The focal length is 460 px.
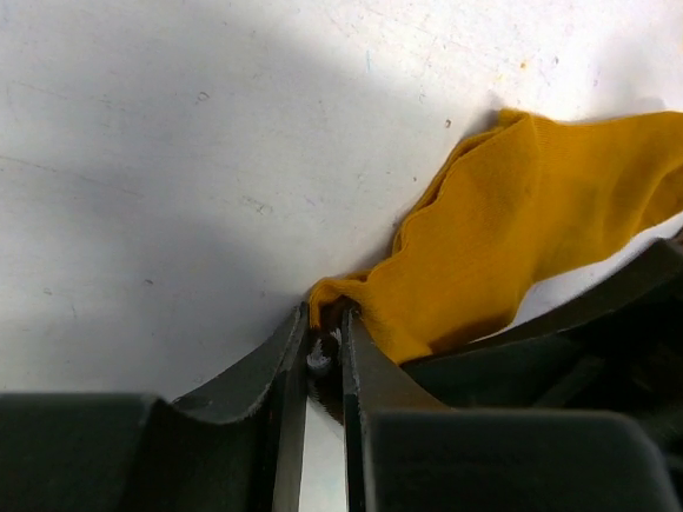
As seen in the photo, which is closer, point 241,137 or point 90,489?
point 90,489

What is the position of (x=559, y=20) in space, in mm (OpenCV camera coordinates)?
(86, -92, 180)

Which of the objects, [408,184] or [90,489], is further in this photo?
[408,184]

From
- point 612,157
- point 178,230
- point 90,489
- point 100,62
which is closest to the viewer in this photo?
point 90,489

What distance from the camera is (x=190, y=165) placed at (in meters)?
0.115

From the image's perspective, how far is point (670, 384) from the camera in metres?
0.162

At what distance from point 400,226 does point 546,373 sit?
9.0 cm

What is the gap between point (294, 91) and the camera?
12.4 cm

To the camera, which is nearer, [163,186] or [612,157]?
[163,186]

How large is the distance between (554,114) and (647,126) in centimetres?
5.8

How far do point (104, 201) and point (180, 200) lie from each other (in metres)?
0.018

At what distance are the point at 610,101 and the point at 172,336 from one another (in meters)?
0.224

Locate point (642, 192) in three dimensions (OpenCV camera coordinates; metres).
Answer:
(0.152, -0.032, 0.230)

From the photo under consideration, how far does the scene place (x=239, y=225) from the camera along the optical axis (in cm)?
12.9

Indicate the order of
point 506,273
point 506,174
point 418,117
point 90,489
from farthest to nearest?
point 506,273 > point 506,174 > point 418,117 > point 90,489

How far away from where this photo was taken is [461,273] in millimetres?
187

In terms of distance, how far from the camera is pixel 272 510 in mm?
75

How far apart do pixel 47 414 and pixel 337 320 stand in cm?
12.4

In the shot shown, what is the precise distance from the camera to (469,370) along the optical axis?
0.181 metres

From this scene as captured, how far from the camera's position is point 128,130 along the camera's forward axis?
0.341 feet

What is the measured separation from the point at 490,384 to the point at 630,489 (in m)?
0.167

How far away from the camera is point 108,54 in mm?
97

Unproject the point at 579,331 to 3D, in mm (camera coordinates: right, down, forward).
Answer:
(92, 29, 175)
